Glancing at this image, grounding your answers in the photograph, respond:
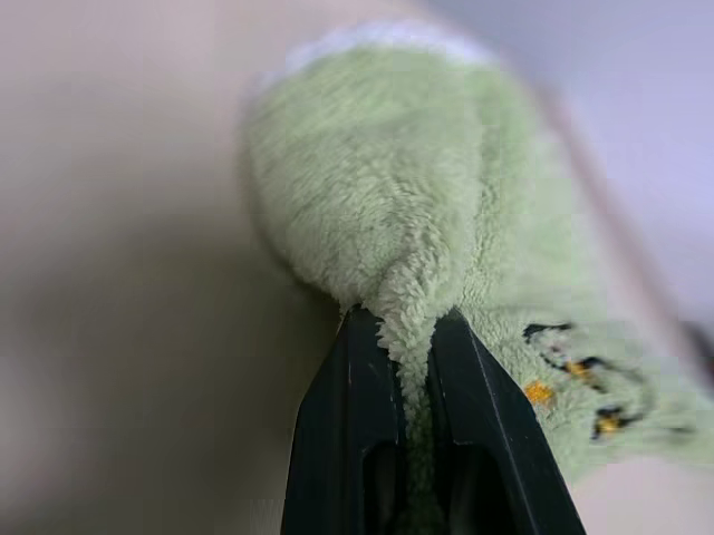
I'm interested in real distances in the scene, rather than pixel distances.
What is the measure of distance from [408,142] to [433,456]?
62 millimetres

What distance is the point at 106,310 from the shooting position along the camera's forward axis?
83 millimetres

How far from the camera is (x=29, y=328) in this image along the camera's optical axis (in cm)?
7.5

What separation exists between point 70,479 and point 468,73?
120 mm

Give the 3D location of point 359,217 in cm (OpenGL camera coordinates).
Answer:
(0.1, 1.0, -8.7)

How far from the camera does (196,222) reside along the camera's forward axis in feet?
0.313

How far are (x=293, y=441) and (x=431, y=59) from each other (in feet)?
0.312

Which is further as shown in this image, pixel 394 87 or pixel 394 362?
pixel 394 87

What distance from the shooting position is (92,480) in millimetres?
72

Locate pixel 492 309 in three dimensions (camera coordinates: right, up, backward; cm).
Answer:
(2.9, -0.9, -9.6)

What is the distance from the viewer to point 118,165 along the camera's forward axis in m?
0.093

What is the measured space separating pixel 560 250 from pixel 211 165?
3.62 inches

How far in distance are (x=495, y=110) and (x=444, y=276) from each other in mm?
55

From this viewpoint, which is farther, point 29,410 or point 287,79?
point 287,79

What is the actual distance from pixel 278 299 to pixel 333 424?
0.129 feet

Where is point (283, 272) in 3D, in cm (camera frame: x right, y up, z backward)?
(-1.6, -0.1, -9.7)

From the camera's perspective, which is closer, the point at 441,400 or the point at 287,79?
the point at 441,400

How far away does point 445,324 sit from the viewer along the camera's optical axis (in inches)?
2.86

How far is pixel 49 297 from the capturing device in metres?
0.078

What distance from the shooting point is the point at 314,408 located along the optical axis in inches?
2.52

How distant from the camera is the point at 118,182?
0.091 m
